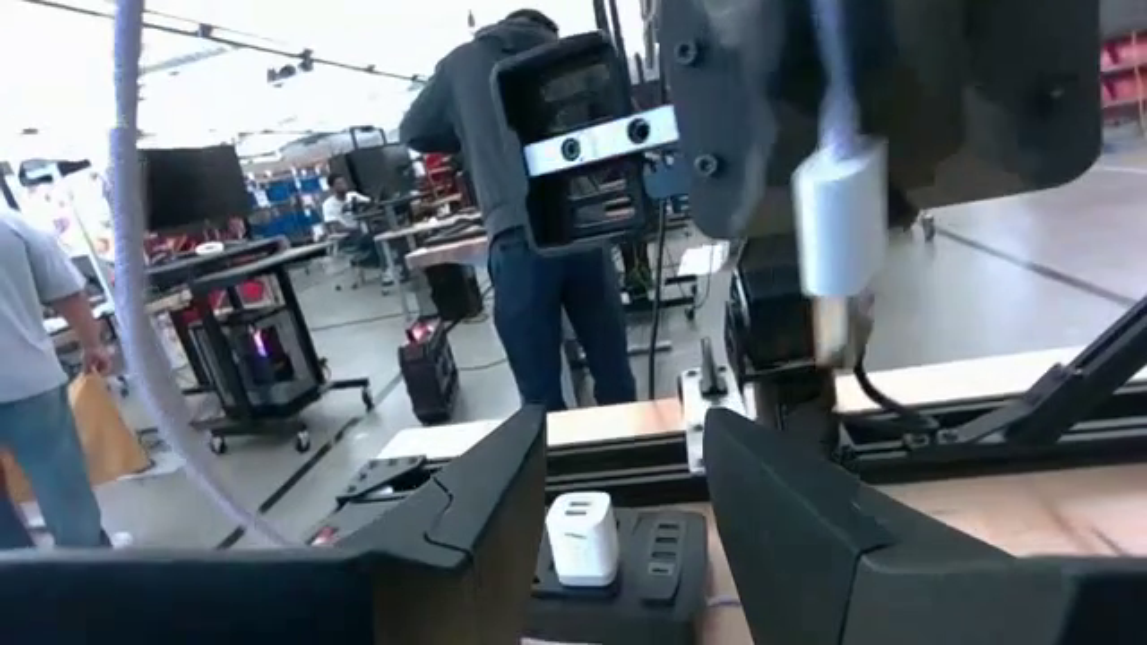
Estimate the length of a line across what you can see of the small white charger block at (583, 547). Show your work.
Physical size ≈ 5.0 cm
Edge pixels: (583, 493), (583, 586)
Size in the image = 586 - 493 = 93 px
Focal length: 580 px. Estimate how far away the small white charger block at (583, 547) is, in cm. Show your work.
Distance from the camera = focal length × physical size / size in the image = 580 × 5.0 / 93 = 31.2 cm
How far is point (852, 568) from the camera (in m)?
0.06
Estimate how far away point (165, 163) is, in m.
2.67
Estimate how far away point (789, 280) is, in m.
0.36
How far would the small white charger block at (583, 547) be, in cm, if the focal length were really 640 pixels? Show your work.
Distance from the camera = focal length × physical size / size in the image = 640 × 5.0 / 93 = 34.4 cm
